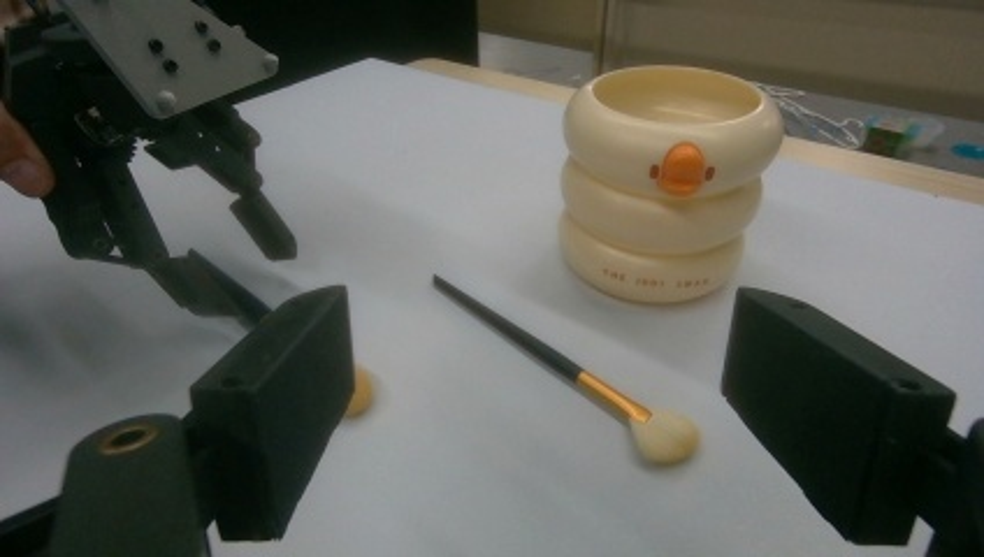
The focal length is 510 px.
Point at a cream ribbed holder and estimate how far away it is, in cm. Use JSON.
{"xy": [671, 126], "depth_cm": 21.2}
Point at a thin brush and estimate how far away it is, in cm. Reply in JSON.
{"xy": [664, 432], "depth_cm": 20.0}
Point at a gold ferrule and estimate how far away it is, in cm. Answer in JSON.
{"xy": [599, 388], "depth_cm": 22.1}
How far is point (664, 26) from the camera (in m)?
1.573
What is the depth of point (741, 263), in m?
0.297
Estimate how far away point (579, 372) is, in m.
0.227
